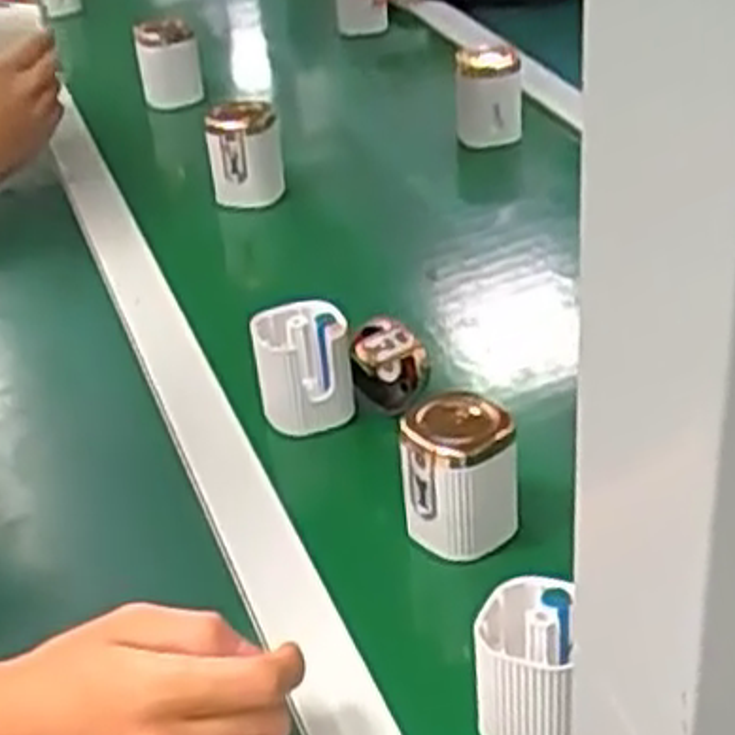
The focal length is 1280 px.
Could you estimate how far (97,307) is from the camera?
1.063 metres

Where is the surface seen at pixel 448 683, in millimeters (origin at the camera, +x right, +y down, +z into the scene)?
(49, 190, 757)

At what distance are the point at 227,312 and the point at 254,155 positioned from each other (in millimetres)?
156

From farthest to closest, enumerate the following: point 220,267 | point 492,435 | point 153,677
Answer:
point 220,267
point 492,435
point 153,677

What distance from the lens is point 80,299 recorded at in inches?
42.71

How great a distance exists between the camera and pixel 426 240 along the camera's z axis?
3.873ft

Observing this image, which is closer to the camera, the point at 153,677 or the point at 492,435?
the point at 153,677

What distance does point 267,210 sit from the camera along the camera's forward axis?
1164mm

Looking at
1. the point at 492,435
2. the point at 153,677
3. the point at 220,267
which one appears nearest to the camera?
the point at 153,677

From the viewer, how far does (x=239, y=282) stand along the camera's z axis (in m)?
1.210

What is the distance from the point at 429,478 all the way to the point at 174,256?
579mm

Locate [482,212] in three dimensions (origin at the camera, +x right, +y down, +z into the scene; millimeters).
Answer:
(104, -138, 1186)

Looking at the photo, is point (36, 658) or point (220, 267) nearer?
point (36, 658)

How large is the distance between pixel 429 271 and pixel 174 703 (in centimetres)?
71.7

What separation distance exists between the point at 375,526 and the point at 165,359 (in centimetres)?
19.4

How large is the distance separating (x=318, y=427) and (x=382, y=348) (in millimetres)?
67

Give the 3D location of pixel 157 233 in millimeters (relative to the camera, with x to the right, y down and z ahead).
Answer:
(-192, -121, 1200)

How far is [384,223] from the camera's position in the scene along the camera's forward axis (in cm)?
117.8

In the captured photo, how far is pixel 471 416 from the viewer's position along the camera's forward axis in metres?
0.685

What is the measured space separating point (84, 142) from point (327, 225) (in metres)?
0.327

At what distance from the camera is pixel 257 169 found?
1139mm

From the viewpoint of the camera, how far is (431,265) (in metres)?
1.184
